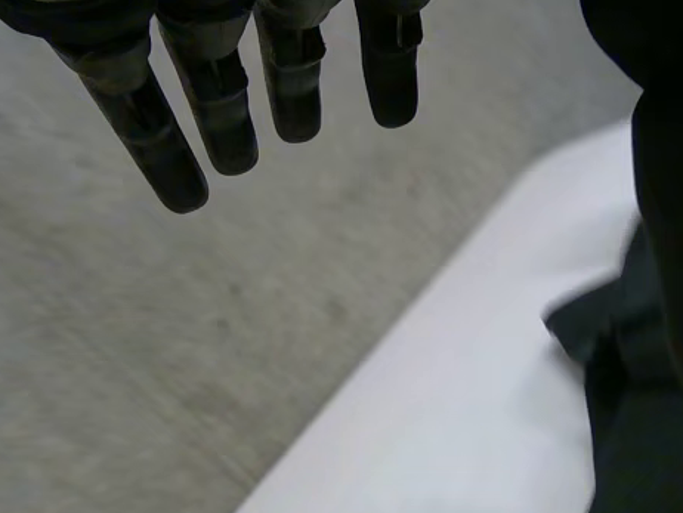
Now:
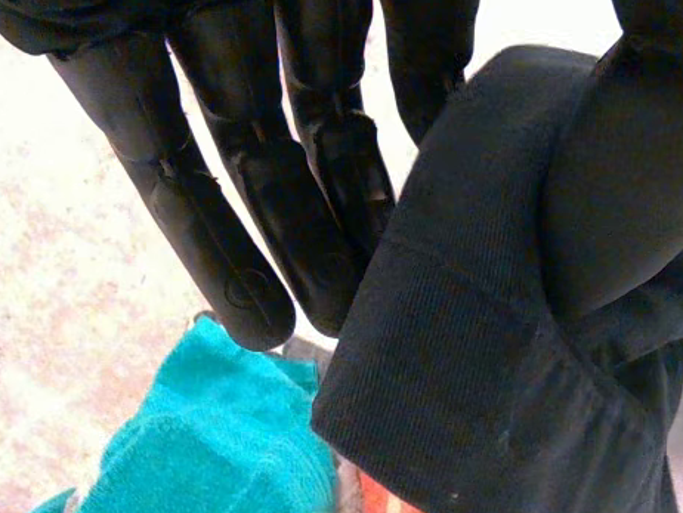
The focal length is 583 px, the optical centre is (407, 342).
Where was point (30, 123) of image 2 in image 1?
out of view
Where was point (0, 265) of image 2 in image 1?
out of view
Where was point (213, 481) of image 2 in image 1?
out of view
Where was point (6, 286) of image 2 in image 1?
out of view
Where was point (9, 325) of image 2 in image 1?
out of view
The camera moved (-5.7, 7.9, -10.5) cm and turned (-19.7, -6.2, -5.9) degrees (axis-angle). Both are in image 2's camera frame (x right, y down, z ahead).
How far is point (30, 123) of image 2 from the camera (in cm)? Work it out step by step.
In image 1: out of view, so can't triangulate
Depth by eye ≈ 56.0 cm
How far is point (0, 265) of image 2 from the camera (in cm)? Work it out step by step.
In image 1: out of view, so can't triangulate
Depth by eye ≈ 58.2 cm
